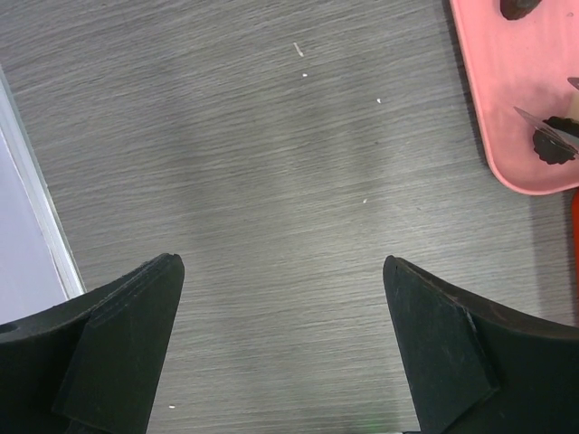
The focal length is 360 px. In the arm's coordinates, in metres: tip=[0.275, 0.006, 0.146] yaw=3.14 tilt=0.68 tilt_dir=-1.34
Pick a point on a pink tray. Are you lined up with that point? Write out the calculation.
Pink tray: at (519, 62)
Going straight down, the gripper lands at: (314, 205)
Offset right in the picture ≈ 0.132 m
Offset up in the picture ≈ 0.099 m
Picture right, in the arm's axes = (cos(yaw), sin(yaw)) = (cos(3.14), sin(3.14)) = (-1.000, 0.002)
Picture up, in the arm's axes = (-sin(yaw), cos(yaw)) = (-0.002, -1.000)
Move = offset right * picture right + offset up * picture up = 0.132 * (-1.000, 0.002) + 0.099 * (-0.002, -1.000) = (-0.132, -0.099) m
New position = tip + move = (0.275, 0.006) + (-0.132, -0.099) = (0.143, -0.093) m
Distance to move = sqrt((-0.132)^2 + (-0.099)^2) = 0.165 m
Lined up (within 0.02 m)? 0.165 >= 0.02, so no
